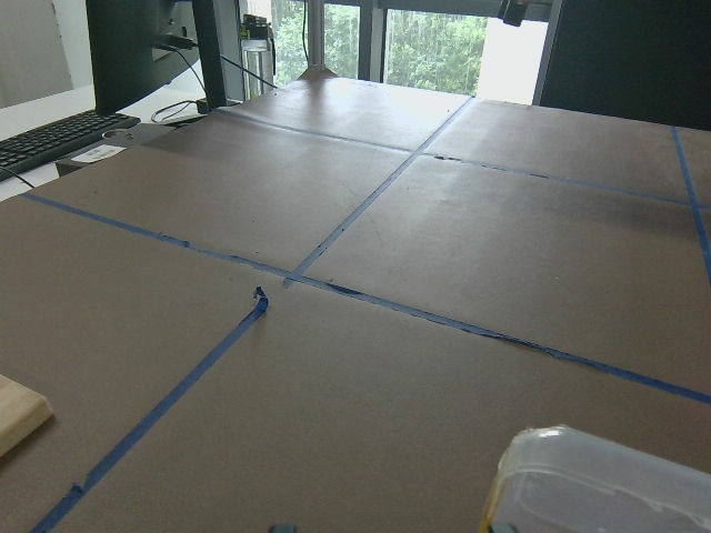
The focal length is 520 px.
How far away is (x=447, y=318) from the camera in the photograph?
1.600 ft

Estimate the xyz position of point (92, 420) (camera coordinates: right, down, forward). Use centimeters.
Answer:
(-18.7, 10.7, 36.7)

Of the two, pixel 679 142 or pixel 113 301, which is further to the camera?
pixel 679 142

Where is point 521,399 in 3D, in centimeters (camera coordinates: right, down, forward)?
(13.0, 10.2, 40.5)

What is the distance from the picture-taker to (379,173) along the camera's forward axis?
0.78 m

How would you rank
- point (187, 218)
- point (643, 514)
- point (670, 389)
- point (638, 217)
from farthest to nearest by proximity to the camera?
point (638, 217) → point (187, 218) → point (670, 389) → point (643, 514)

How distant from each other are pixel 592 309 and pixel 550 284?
0.167 ft

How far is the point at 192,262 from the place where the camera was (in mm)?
547

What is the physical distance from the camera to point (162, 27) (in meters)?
0.99

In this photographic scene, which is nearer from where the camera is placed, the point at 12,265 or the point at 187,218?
the point at 12,265

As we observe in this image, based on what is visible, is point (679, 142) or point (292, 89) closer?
point (679, 142)

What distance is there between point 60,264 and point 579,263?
0.56 meters

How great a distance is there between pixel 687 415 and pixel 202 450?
0.36 m

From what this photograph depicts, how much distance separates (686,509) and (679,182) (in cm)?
76.2

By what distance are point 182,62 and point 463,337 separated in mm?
957

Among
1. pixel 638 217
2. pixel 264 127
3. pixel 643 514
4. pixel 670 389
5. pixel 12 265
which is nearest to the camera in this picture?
pixel 643 514

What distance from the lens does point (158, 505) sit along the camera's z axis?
12.43 inches

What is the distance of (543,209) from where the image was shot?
69.9cm

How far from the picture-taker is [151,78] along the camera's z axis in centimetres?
98.4

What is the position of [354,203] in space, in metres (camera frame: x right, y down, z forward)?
(-0.001, -0.087, 0.686)

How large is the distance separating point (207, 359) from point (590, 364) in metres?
0.32

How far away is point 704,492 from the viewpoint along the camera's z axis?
7.02 inches

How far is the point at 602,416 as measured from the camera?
393 millimetres
